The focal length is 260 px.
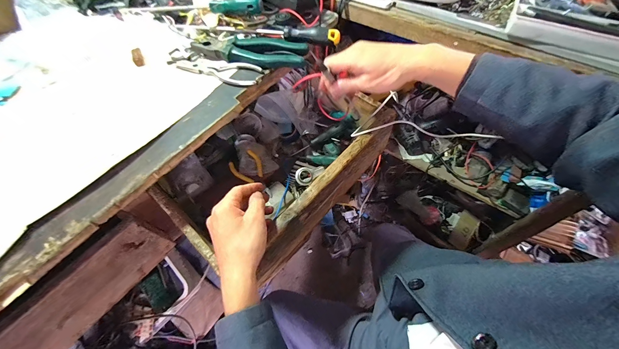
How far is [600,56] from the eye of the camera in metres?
0.363

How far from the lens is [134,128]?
1.298 feet

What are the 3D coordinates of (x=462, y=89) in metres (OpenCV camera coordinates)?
(0.199, -0.110, 0.342)

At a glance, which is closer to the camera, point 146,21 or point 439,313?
point 439,313

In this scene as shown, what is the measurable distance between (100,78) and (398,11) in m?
0.538

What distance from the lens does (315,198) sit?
1.353ft

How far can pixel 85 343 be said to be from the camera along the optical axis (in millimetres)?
693

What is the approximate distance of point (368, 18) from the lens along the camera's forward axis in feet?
1.648

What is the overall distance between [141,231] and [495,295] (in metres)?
0.472

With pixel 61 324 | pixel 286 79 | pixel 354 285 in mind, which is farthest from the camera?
pixel 354 285

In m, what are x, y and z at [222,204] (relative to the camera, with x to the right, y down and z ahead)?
(-0.114, 0.039, 0.341)

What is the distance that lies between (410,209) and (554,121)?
1.938 ft

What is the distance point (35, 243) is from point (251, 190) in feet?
0.843

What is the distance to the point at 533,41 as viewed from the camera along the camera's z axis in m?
0.390

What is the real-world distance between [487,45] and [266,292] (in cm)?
100.7

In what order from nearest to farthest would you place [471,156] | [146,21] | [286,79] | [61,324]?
[61,324] → [146,21] → [286,79] → [471,156]

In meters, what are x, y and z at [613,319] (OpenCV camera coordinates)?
(0.200, 0.095, 0.173)

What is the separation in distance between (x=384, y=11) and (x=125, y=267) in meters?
0.640

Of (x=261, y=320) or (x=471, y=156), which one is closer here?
(x=261, y=320)

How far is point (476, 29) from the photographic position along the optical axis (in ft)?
1.392

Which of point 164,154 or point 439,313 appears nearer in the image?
point 439,313

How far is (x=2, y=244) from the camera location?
309 mm

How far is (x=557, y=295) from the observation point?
7.82 inches
